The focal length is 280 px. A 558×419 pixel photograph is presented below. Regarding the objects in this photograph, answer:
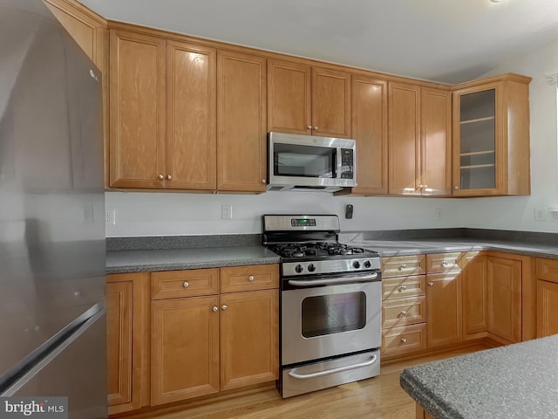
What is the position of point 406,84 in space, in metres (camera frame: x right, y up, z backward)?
(1.17, 1.14, -2.53)

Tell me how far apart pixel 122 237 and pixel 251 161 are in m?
1.11

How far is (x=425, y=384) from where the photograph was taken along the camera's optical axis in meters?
0.51

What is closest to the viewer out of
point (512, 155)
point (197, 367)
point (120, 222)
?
point (197, 367)

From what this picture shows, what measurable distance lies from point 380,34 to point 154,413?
295cm

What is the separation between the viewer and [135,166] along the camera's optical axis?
1840 mm

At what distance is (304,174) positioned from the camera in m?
2.16

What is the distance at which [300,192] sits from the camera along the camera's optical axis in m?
2.52

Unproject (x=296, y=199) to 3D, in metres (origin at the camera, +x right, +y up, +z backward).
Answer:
(0.16, 0.09, -2.51)

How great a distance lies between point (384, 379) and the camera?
2023mm

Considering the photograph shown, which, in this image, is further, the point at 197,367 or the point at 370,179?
the point at 370,179

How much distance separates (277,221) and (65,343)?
1639 mm

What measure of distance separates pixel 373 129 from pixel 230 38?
4.49 ft

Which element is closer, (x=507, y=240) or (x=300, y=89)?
(x=300, y=89)

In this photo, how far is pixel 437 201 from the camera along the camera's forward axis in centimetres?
301

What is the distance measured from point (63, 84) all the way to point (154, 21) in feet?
3.99

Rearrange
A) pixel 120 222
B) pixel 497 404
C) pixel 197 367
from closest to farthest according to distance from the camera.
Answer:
pixel 497 404, pixel 197 367, pixel 120 222

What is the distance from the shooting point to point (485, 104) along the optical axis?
2.56 meters

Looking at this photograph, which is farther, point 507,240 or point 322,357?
point 507,240

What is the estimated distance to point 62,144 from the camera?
96 centimetres

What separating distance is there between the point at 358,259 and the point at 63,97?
1827 millimetres

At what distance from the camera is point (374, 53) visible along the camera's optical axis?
7.43 feet

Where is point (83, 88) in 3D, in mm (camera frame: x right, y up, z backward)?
(-785, 484, -1112)
